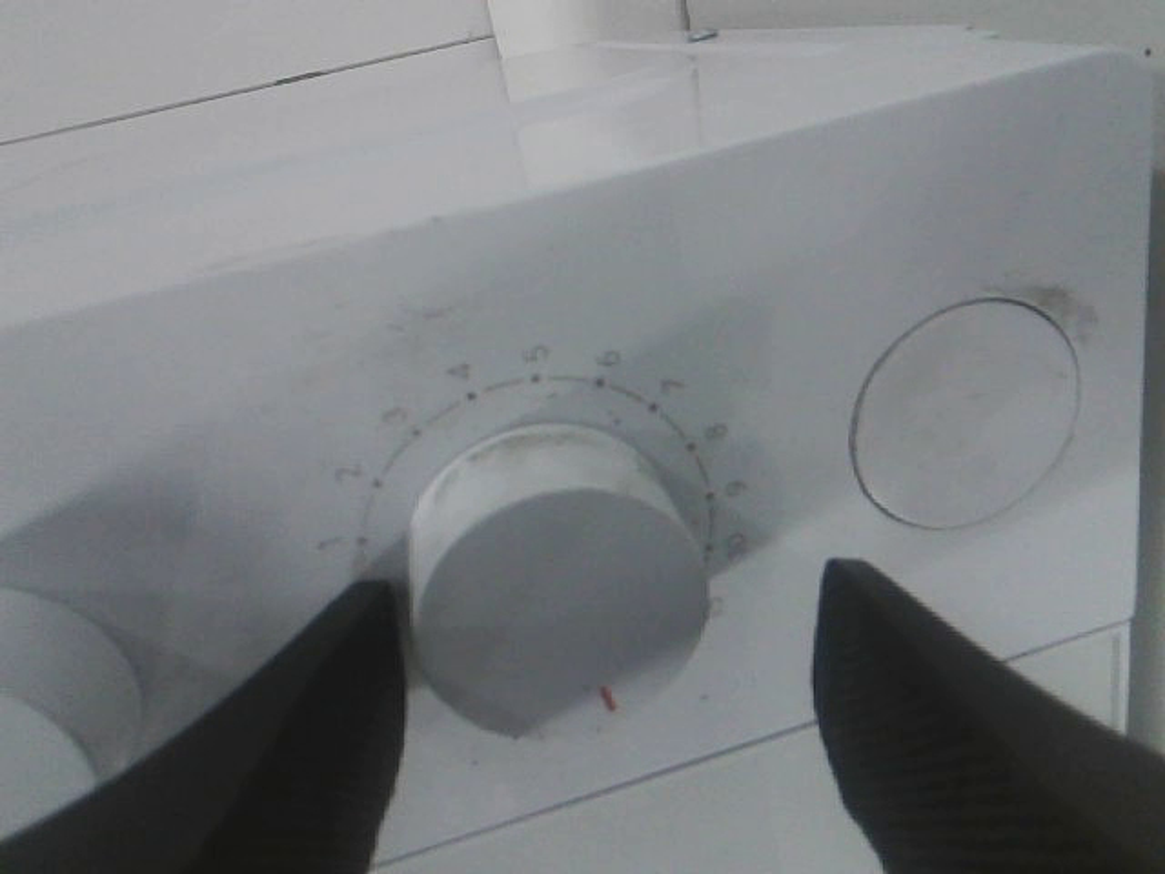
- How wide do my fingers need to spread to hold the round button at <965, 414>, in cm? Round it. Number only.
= 3
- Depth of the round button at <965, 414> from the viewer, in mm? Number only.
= 128
